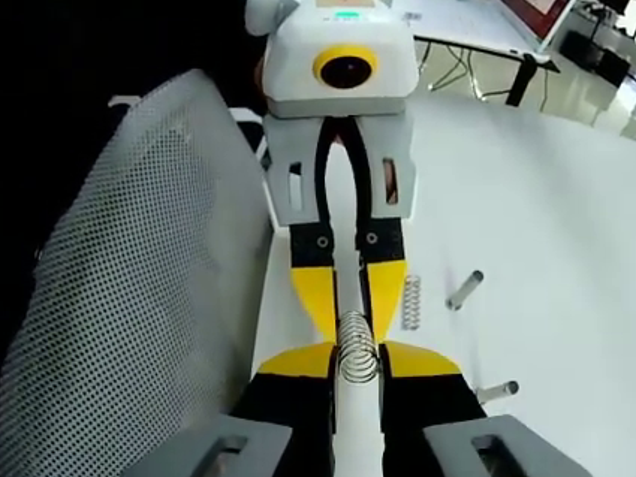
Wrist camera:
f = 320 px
pixel [313, 129] depth from viewpoint = 15.8cm
distance pixel [313, 129] to pixel [288, 299] = 17.7cm
pixel [446, 66] z distance from camera = 217.6cm
pixel [301, 254] → pixel [443, 157] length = 33.3cm
farther from camera (pixel [301, 254] vs pixel [288, 299]) = Pixel [288, 299]
